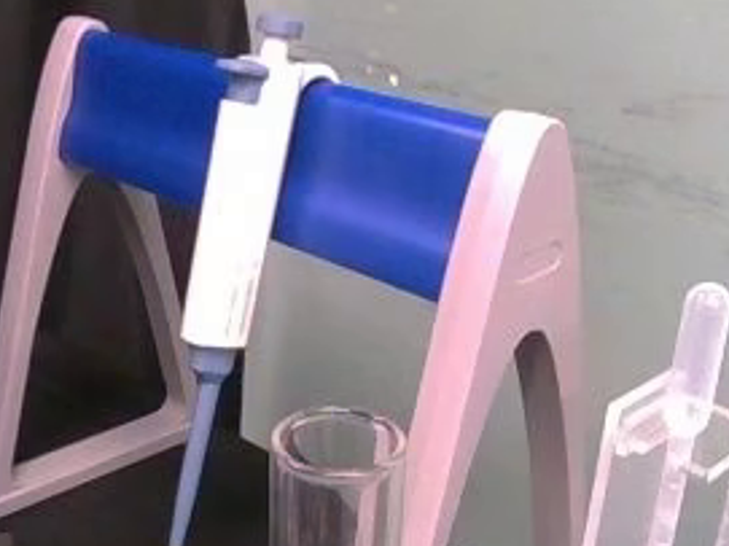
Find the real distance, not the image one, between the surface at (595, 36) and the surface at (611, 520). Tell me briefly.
489 mm

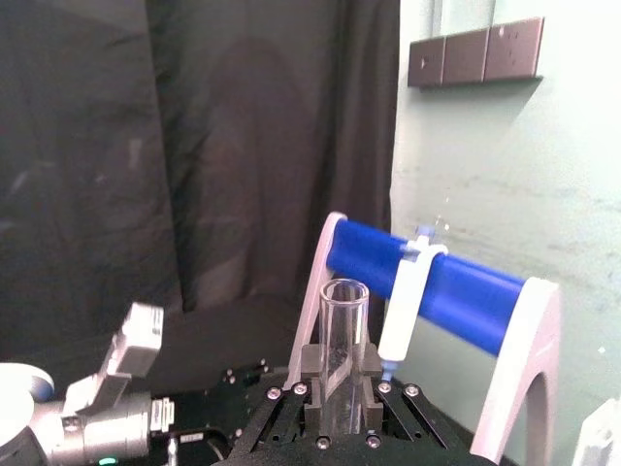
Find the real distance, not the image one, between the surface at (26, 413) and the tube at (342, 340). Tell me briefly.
335 mm

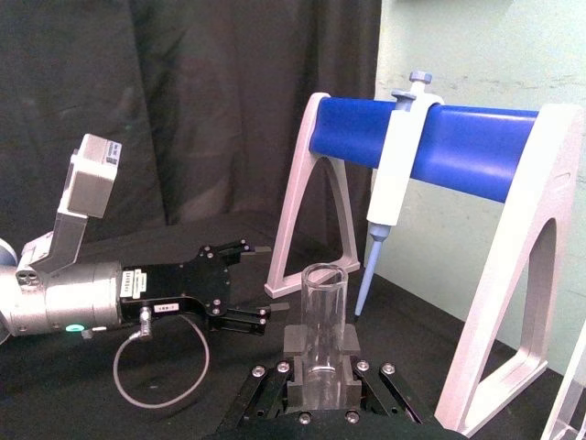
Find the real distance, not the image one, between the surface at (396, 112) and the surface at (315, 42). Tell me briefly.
525 mm

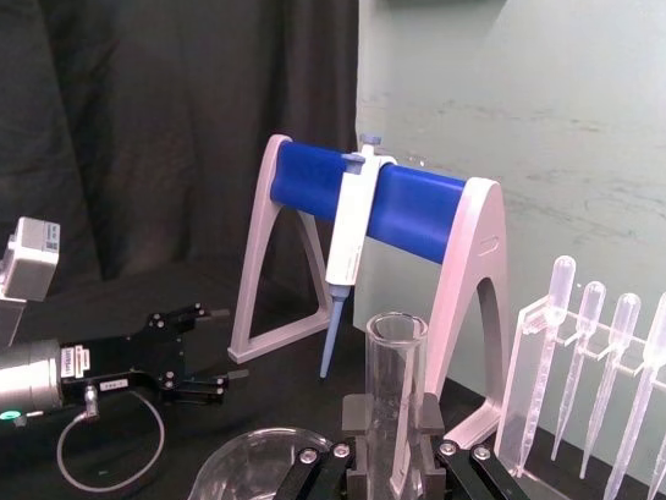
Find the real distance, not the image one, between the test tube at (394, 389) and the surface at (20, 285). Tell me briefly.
288 mm

